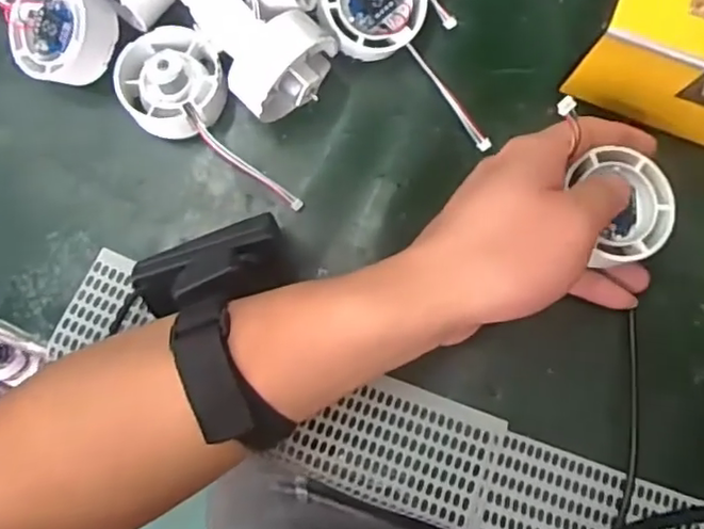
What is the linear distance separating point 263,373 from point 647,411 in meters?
0.20

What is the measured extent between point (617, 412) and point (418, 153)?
162 millimetres

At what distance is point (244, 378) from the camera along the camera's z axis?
27.0 cm

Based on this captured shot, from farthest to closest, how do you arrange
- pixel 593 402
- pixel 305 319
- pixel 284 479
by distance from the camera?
pixel 284 479 > pixel 593 402 > pixel 305 319

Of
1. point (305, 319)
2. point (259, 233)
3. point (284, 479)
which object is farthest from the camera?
point (284, 479)

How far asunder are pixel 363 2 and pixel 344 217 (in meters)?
0.11

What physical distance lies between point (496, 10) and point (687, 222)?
150mm

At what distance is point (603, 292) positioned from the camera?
1.062 feet

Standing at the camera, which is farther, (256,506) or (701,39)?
(256,506)

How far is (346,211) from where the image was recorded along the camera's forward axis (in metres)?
0.35

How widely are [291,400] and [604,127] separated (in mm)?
189

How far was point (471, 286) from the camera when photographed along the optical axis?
0.26 metres

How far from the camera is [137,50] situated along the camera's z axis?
1.118 ft

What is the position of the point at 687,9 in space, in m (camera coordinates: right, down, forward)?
(0.143, -0.109, 0.275)

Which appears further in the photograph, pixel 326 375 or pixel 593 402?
pixel 593 402

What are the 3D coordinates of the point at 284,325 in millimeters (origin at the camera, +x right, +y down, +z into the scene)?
(-27, 24, 270)

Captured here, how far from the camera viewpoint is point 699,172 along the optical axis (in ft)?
1.11

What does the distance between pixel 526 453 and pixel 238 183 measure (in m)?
0.20

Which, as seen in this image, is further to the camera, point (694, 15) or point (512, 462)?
point (512, 462)

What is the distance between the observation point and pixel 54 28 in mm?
329

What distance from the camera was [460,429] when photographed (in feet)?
1.10

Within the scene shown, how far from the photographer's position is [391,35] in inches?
13.13

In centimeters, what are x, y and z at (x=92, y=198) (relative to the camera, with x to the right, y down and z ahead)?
(-14.2, -3.6, 35.5)
